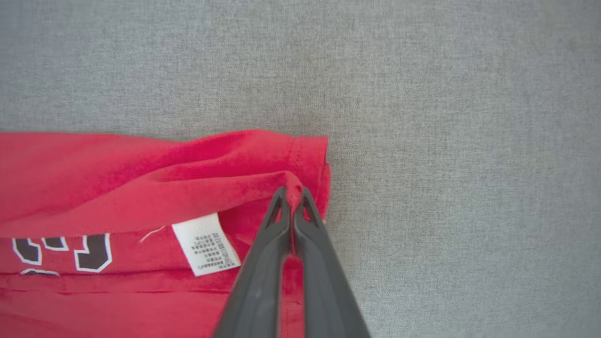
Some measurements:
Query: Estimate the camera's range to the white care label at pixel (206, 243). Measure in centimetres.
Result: 11.6 centimetres
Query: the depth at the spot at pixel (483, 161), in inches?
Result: 5.7 inches
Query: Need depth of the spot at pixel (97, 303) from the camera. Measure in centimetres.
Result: 14.5 centimetres
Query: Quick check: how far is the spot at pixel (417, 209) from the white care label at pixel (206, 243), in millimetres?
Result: 126 millimetres
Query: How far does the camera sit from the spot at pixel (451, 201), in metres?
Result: 0.145 metres
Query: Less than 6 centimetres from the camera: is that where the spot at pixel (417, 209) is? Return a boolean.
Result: false
